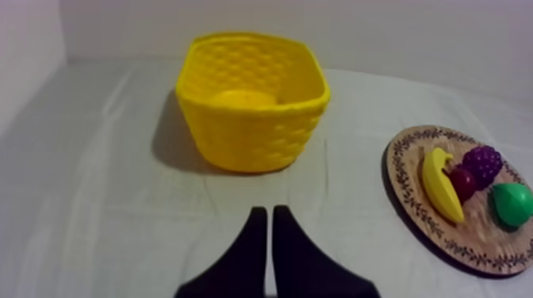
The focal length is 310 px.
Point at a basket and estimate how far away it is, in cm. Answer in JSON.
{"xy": [252, 89], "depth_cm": 55.5}
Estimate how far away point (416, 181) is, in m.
0.42
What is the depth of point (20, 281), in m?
0.23
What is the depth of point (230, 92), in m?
0.55
